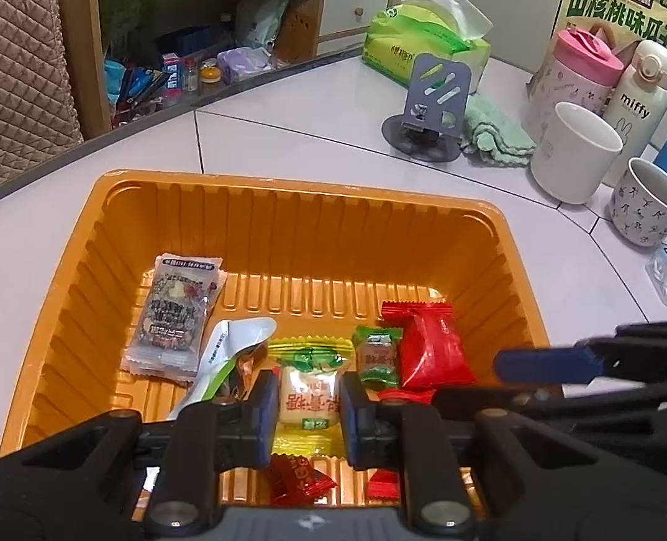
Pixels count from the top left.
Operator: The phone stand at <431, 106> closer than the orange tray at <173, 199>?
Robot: no
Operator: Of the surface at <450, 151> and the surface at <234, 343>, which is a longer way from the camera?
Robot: the surface at <450, 151>
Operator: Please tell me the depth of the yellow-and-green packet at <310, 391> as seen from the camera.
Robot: 15.0 centimeters
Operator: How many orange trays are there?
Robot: One
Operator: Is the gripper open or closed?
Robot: Partly open
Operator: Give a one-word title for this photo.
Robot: Snacks
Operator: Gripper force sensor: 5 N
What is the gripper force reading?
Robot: 5 N
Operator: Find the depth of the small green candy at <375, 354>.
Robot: 27.6 centimeters
